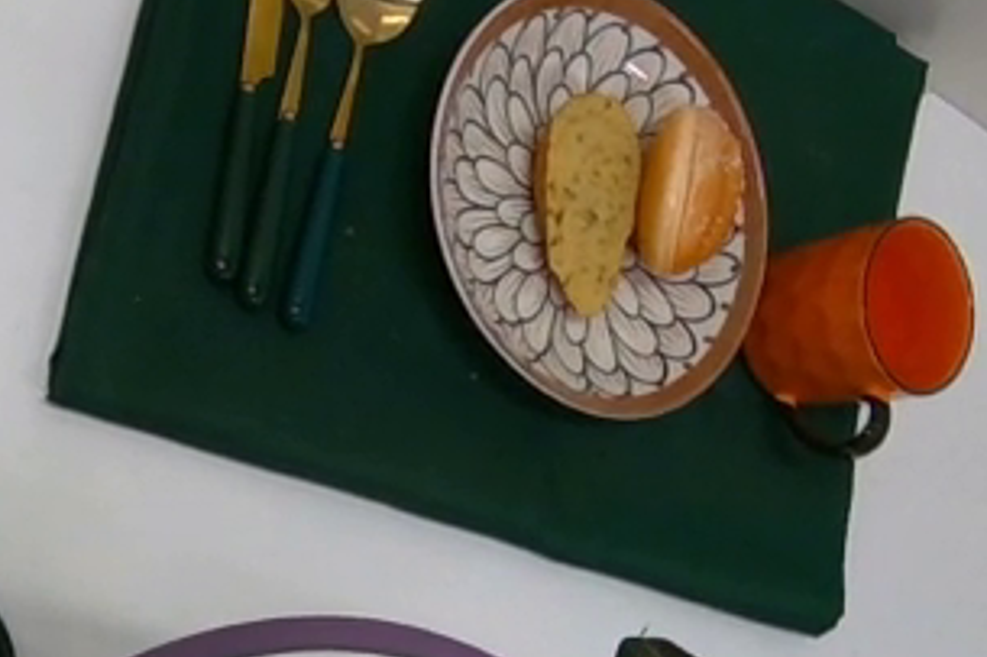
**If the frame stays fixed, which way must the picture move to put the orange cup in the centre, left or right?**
Left

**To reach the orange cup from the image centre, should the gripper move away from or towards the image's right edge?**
Towards

